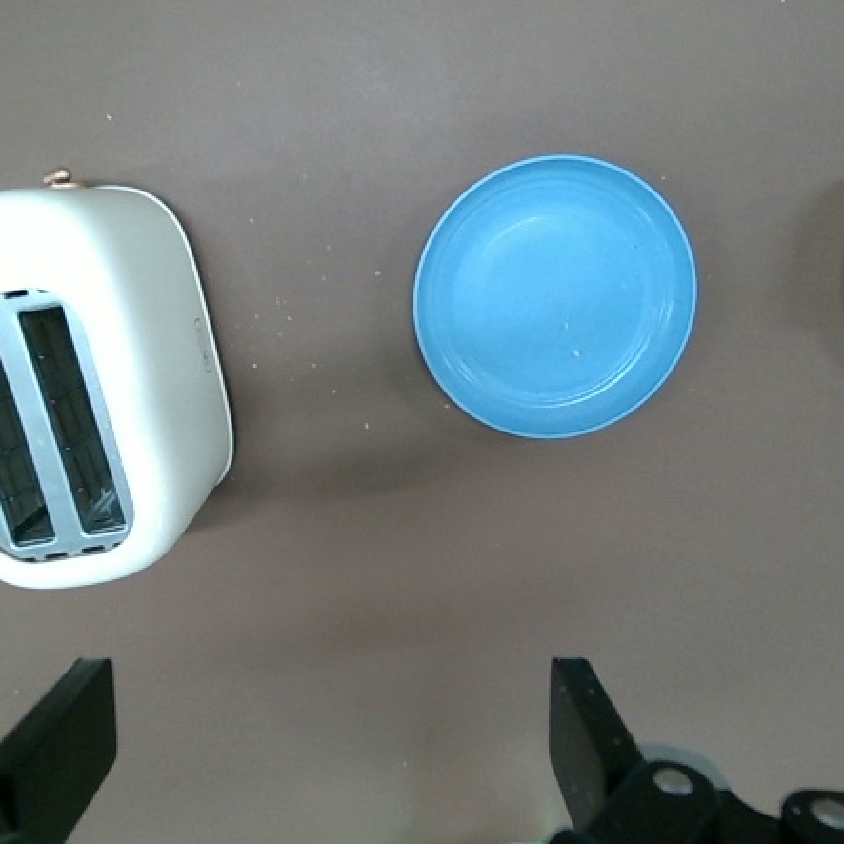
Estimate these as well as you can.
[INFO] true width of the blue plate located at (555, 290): 0.198 m
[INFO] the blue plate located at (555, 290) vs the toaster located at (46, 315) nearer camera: The toaster
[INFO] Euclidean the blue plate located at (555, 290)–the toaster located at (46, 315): 0.337 m
